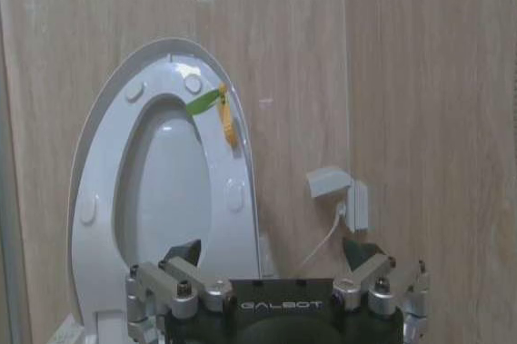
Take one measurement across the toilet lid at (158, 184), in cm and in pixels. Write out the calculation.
Physical span ≈ 37.0 cm
Opposite edges: (70, 189), (252, 179)
Span in pixels = sqrt((252 - 70)^2 + (189 - 179)^2) = 182 px
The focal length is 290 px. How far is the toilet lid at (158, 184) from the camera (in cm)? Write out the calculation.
Distance from the camera = focal length * physical span / span in pixels = 290 * 37.0 / 182 = 59.0 cm
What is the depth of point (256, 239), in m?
0.568
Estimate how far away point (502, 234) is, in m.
0.359
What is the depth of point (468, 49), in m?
0.406
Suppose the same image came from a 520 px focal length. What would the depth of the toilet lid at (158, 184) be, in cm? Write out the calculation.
Distance from the camera = focal length * physical span / span in pixels = 520 * 37.0 / 182 = 105.7 cm
